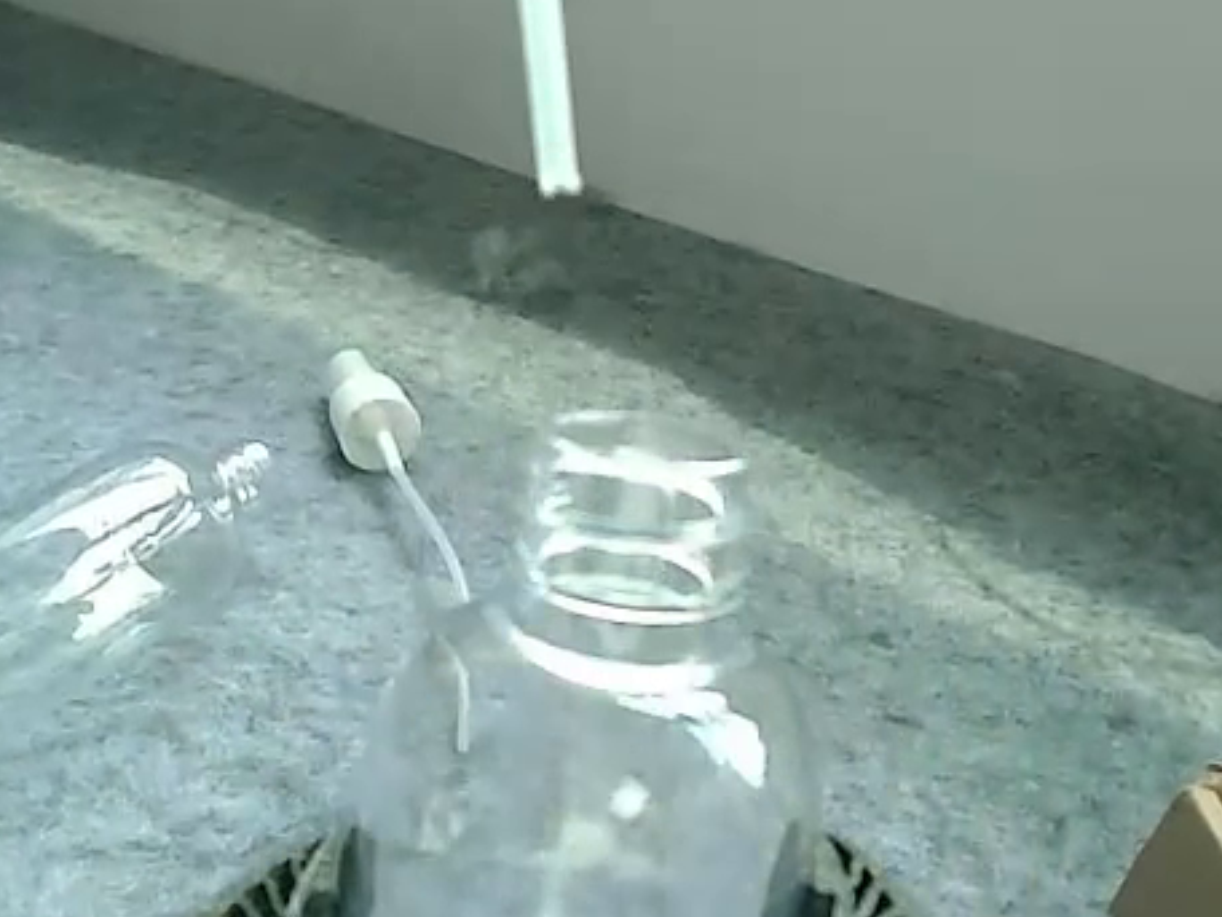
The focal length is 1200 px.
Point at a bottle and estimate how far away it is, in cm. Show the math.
Pixel: (588, 784)
Endpoints: (355, 829), (806, 868)
Size in the image = sqrt((806 - 355)^2 + (868 - 829)^2) = 453 px
Real size ≈ 4.4 cm
Distance from the camera = focal length * real size / size in the image = 1200 * 4.4 / 453 = 11.7 cm
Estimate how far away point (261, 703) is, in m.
0.269
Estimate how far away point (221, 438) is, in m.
0.342
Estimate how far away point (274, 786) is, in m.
0.252
